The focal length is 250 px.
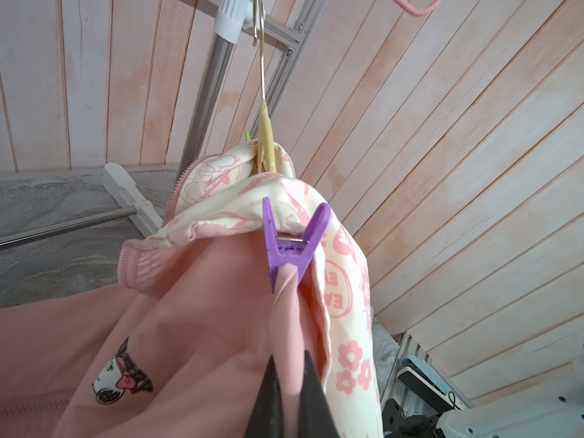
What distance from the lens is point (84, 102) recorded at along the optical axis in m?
0.455

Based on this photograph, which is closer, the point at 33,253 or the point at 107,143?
the point at 33,253

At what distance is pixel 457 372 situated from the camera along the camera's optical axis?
0.639 meters

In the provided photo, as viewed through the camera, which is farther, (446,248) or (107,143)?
(446,248)

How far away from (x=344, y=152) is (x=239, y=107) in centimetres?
32.9

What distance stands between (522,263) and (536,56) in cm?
37.9

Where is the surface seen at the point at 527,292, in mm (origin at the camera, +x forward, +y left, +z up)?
(524, -511, -150)

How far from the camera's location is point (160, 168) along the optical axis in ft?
2.001

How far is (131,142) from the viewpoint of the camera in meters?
0.557

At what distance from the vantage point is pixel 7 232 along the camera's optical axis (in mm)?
362

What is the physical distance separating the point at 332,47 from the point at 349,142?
0.766 feet

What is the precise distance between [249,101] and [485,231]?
68.8 centimetres

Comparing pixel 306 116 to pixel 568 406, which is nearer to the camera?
pixel 568 406

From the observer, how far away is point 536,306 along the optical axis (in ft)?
1.706

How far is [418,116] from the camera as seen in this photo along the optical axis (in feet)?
1.898

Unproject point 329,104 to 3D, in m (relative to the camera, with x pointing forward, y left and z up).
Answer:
(0.690, -0.104, 0.299)

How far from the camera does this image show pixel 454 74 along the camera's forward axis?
527mm
